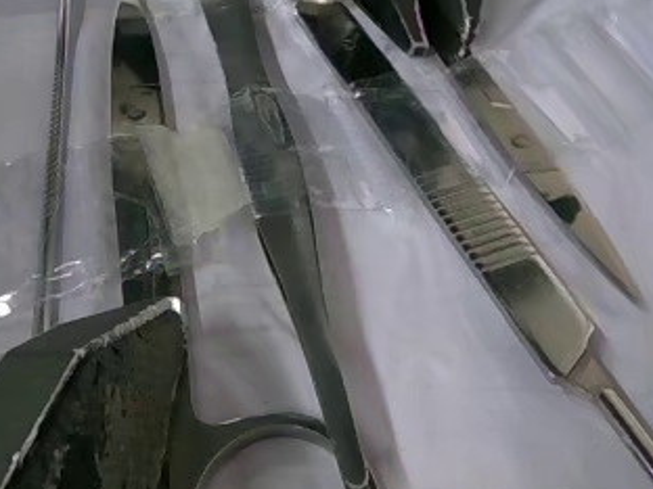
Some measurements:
What's the distance from my viewpoint to the surface at (x=122, y=441)? Answer in a sentence.
Answer: The depth of the surface at (x=122, y=441) is 3.1 inches.
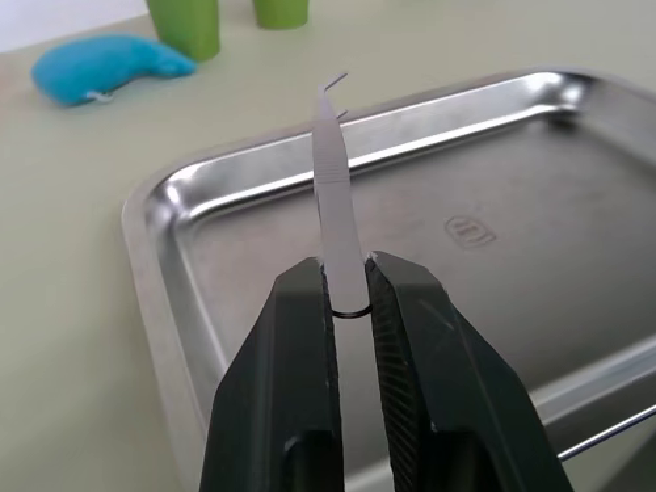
What's the distance from my viewpoint to the thin silvery metal instrument at pixel (x=331, y=188)? Answer in a sentence.
Answer: The depth of the thin silvery metal instrument at pixel (x=331, y=188) is 4.6 inches.
